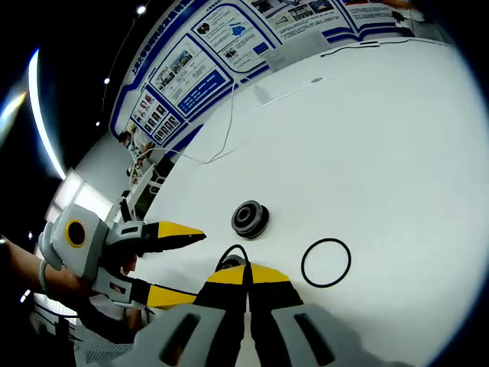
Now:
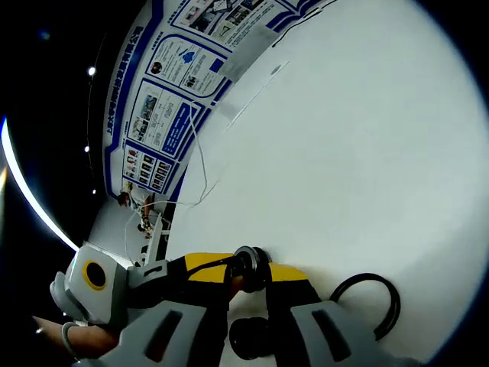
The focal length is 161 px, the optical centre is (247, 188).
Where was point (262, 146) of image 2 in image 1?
[287, 135]
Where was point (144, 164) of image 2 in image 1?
[154, 113]
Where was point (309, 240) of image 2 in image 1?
[305, 208]
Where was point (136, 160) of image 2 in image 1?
[149, 106]
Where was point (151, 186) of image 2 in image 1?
[153, 136]
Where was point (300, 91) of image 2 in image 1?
[332, 107]
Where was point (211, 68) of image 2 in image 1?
[254, 48]
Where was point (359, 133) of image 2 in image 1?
[362, 154]
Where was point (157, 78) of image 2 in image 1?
[200, 38]
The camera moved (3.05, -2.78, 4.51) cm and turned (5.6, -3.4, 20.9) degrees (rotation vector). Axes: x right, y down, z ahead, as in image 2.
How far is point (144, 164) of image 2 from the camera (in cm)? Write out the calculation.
Same point in image 1: (154, 113)
Lens distortion: too large to triangulate
Depth ≈ 265.0 cm
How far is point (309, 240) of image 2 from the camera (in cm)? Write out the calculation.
Same point in image 1: (305, 208)
Lens distortion: too large to triangulate
Depth ≈ 10.8 cm
